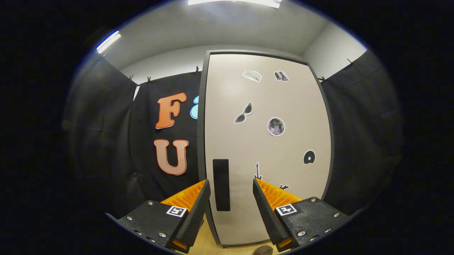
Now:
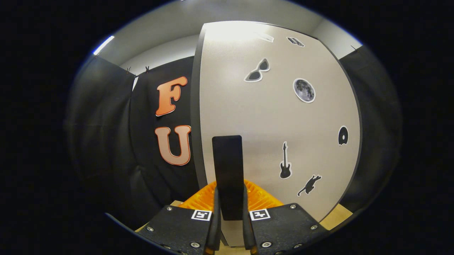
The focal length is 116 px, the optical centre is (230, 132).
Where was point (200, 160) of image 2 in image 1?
[202, 172]
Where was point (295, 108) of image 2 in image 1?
[266, 140]
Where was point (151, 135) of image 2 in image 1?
[150, 145]
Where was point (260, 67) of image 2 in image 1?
[245, 111]
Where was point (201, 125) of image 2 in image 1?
[205, 151]
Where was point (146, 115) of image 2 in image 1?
[146, 126]
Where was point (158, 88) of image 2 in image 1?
[158, 101]
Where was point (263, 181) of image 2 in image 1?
[243, 187]
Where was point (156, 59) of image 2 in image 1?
[157, 70]
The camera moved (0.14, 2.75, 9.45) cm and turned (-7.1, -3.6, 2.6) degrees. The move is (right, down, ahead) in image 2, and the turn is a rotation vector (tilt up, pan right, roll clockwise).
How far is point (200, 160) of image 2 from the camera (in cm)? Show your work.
Same point in image 1: (202, 172)
Lens distortion: too large to triangulate
Estimated depth ≈ 15.4 cm
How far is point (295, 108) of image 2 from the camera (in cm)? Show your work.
Same point in image 1: (266, 140)
Lens distortion: too large to triangulate
Estimated depth ≈ 15.0 cm
